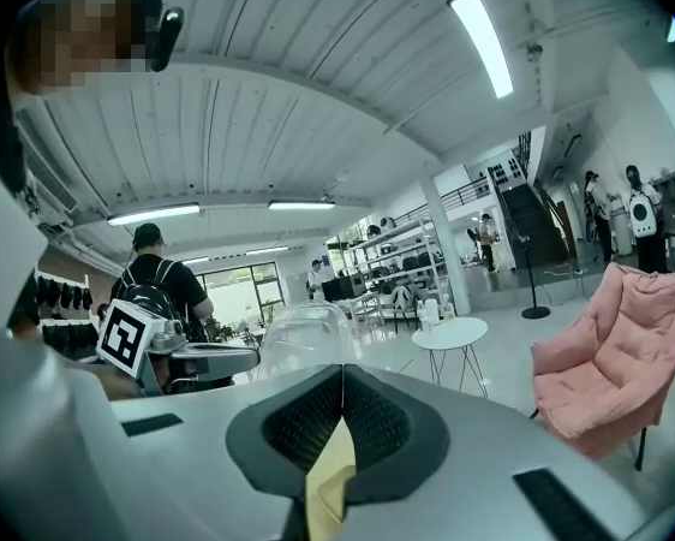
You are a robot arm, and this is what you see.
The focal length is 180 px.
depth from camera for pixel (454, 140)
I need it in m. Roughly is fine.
2.3

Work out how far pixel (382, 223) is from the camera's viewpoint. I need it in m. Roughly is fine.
3.8

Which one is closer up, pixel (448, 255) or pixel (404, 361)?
pixel (404, 361)

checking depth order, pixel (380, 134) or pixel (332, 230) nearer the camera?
pixel (380, 134)

